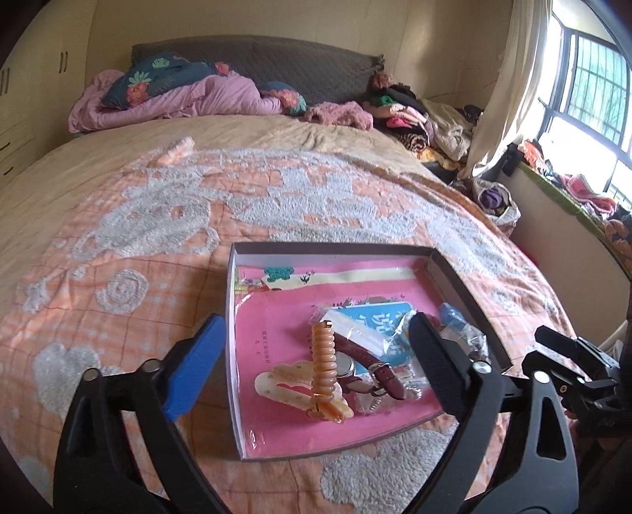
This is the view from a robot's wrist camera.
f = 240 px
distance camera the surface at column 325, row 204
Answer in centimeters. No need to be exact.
Roughly 46 centimeters.
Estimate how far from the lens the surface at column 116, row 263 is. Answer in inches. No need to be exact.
Roughly 9 inches.
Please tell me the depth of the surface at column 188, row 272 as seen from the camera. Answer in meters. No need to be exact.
Roughly 0.26 meters.
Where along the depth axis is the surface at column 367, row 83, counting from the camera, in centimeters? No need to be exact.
Roughly 162 centimeters.
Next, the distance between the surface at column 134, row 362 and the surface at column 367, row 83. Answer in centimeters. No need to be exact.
Roughly 216 centimeters.
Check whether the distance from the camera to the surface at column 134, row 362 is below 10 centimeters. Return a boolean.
False
